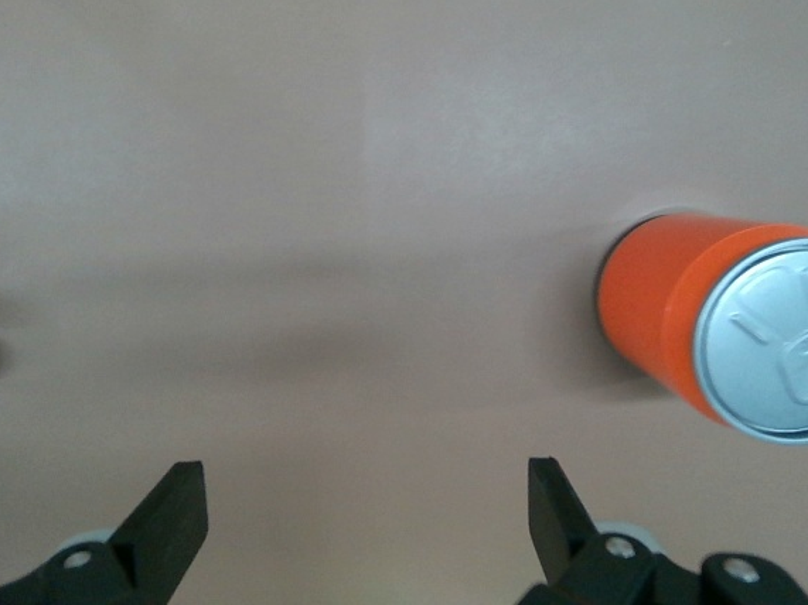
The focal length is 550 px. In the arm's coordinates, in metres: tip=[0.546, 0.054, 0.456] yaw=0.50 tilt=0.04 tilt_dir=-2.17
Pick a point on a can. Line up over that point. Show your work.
Can: at (732, 308)
Spot straight below the gripper: (406, 265)
Error right in the picture ≈ 0.253 m
Error up in the picture ≈ -0.007 m
Picture right, in the arm's axes = (cos(yaw), sin(yaw)) = (cos(0.50), sin(0.50)) = (0.878, 0.479)
Picture up, in the arm's axes = (-sin(yaw), cos(yaw)) = (-0.479, 0.878)
Move = error right × picture right + error up × picture up = 0.253 × (0.878, 0.479) + (-0.007) × (-0.479, 0.878) = (0.225, 0.115) m
Target = tip + move = (0.546, 0.054) + (0.225, 0.115) = (0.771, 0.169) m
Length of the move = √(0.225² + 0.115²) = 0.253 m
Lined up before the move (within 0.02 m)? 0.253 ≥ 0.02, so no
